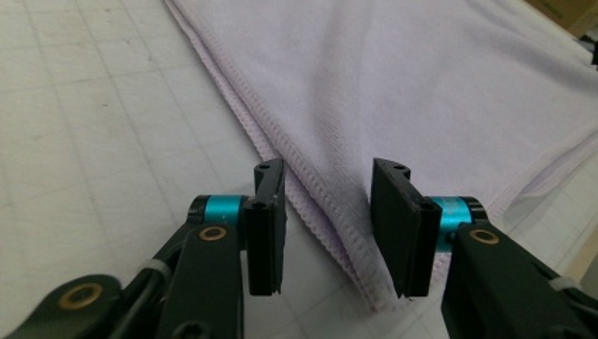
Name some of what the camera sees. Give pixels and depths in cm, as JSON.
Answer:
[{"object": "towel", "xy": [423, 91], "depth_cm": 18.7}]

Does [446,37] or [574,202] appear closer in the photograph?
[574,202]

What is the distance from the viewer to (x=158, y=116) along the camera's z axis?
126 millimetres

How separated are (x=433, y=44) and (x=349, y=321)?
203mm

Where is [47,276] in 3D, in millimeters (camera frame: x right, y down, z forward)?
(-70, 30, 85)

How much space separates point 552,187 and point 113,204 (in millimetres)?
222

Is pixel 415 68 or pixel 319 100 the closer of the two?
pixel 319 100

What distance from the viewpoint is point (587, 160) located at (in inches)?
8.04

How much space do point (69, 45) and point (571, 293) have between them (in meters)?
0.186

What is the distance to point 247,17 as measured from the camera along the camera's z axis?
177mm

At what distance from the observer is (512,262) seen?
0.198ft

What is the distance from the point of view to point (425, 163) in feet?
0.495

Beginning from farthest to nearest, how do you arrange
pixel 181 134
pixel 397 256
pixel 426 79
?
pixel 426 79 → pixel 181 134 → pixel 397 256

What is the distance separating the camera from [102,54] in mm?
135

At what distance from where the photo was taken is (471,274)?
0.060 m

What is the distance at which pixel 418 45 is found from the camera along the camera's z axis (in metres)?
0.214

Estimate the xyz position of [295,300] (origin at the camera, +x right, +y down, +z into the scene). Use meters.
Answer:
(-0.001, 0.043, 0.101)

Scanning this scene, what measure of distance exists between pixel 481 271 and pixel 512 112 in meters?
0.187
